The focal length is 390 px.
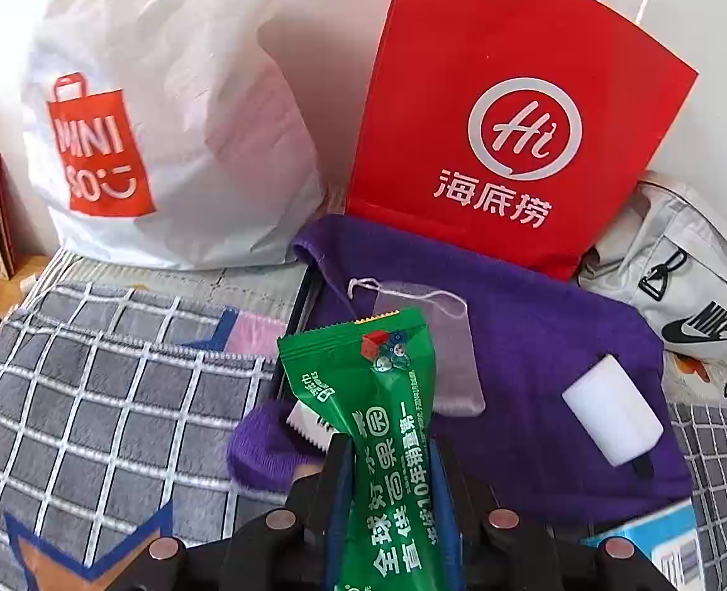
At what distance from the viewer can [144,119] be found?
16.6cm

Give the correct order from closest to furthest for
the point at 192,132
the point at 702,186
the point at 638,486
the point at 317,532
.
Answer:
the point at 317,532, the point at 192,132, the point at 638,486, the point at 702,186

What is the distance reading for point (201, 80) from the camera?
161mm

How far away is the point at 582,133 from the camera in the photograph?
233mm

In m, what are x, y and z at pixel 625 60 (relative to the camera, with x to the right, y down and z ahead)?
(0.172, -0.171, 0.184)

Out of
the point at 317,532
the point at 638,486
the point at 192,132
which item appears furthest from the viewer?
the point at 638,486

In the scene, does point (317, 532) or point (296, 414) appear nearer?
point (317, 532)

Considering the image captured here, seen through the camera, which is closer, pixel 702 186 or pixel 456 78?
pixel 456 78

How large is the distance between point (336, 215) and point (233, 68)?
0.530 ft

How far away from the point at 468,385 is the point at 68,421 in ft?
0.941

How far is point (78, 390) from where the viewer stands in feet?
0.689

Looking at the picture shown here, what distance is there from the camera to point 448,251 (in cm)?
32.1

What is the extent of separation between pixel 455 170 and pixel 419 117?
51mm

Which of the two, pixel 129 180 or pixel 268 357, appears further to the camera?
pixel 268 357

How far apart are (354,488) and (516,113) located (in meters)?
0.251

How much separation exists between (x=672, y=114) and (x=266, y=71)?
0.288m

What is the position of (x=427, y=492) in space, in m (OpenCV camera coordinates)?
(0.018, 0.054, 0.096)

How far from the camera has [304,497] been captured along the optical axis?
0.272 feet

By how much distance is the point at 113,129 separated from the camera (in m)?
0.167

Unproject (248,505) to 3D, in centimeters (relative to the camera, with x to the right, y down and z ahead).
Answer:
(-6.8, 11.7, 19.0)

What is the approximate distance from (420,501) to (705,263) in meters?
0.398

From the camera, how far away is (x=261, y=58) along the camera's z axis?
0.192 metres

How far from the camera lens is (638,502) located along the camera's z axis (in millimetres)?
194
